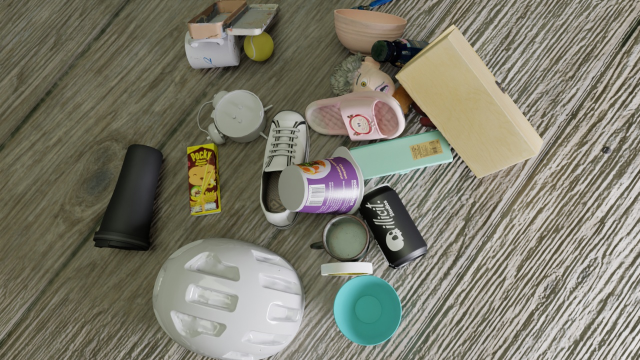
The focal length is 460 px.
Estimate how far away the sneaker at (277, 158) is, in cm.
91.2
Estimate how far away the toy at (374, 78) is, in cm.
90.9
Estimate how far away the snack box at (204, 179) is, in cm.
96.9
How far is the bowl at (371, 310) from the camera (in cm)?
84.1
